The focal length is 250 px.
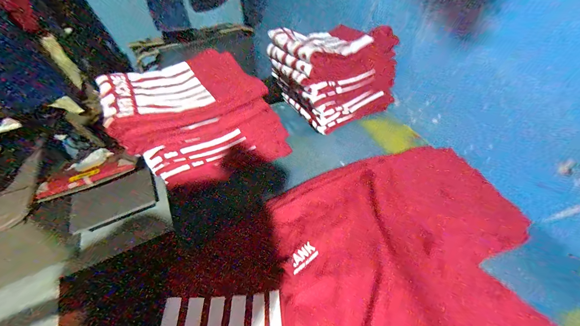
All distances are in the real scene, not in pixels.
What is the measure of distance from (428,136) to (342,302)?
54.2 cm

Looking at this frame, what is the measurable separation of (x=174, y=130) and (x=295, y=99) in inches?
14.90

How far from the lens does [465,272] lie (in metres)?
0.425

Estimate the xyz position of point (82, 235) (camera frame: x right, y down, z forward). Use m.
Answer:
(-0.991, 0.346, 1.174)

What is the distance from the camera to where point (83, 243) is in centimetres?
118.8

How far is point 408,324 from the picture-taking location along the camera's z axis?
0.385m

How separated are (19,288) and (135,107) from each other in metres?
1.241

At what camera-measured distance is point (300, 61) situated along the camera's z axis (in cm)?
56.8

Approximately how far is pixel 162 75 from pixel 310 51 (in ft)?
1.099

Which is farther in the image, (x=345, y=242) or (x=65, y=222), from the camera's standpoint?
(x=65, y=222)

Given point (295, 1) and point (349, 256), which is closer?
point (349, 256)

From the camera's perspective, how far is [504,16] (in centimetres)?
54.7

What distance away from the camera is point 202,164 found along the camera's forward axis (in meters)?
0.542

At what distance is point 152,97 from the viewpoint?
0.474 meters

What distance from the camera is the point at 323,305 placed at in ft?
1.348

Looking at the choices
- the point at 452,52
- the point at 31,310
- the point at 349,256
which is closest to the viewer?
the point at 349,256

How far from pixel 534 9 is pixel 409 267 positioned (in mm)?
595

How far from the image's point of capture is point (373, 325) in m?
0.388

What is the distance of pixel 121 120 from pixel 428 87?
0.743 m

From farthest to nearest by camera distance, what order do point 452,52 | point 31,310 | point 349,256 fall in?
point 31,310 → point 452,52 → point 349,256

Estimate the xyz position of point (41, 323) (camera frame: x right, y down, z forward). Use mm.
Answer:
(-1032, 668, 1019)

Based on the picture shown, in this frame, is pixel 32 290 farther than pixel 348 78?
Yes

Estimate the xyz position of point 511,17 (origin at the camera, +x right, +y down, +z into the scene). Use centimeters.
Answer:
(48.8, -32.1, 54.2)
